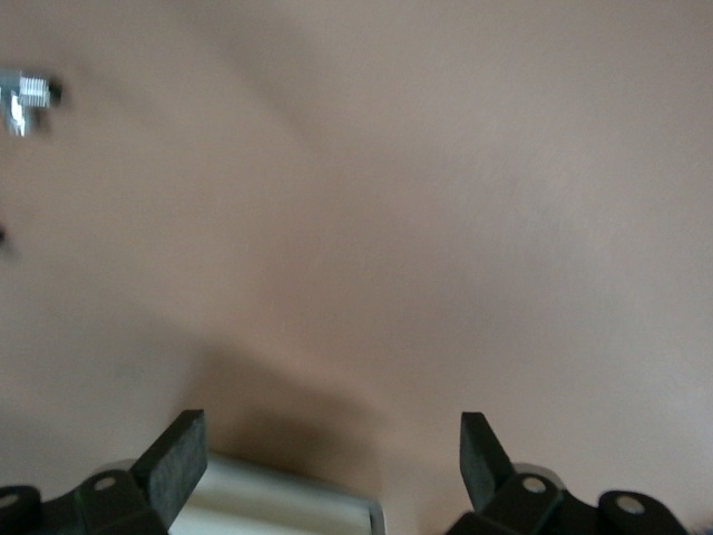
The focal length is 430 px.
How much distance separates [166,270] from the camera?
0.37 metres

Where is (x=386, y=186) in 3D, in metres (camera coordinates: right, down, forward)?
(0.020, -0.065, 0.330)

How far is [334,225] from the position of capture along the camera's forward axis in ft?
1.14

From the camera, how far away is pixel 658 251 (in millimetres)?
356

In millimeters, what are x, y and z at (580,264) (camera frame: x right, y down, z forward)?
(187, -6, 363)

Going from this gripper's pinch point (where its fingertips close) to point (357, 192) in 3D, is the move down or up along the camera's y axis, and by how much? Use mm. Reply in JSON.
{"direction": "up", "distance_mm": 124}

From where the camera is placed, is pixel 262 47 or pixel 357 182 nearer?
pixel 262 47

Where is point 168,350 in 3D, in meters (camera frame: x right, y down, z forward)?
(-0.183, 0.075, 0.411)

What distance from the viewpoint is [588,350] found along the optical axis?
0.41 metres

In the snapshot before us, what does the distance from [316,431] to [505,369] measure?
21.0 centimetres

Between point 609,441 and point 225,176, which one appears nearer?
point 225,176

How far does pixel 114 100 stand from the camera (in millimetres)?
299

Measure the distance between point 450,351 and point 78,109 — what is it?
36.0 cm

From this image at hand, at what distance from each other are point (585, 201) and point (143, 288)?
1.229ft

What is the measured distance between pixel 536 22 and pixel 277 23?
166mm

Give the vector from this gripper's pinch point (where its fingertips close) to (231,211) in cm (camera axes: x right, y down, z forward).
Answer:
(-9.1, -11.0, 17.6)

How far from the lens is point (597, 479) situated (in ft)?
1.67

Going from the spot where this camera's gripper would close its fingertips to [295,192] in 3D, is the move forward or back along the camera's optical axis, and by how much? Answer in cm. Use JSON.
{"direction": "forward", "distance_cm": 16.8}

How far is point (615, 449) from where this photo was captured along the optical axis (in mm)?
482

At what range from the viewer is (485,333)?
400 millimetres

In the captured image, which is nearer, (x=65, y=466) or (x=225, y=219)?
(x=225, y=219)

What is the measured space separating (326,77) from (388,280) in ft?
0.55

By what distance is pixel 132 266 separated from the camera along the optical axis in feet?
1.20

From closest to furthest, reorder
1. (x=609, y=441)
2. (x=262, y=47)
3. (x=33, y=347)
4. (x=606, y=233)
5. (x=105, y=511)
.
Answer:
(x=105, y=511), (x=262, y=47), (x=606, y=233), (x=33, y=347), (x=609, y=441)

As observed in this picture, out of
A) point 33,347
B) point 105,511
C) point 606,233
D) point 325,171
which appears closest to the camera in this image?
point 105,511

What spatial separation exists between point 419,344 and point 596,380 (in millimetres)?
187

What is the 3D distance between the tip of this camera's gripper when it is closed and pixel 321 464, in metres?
0.37
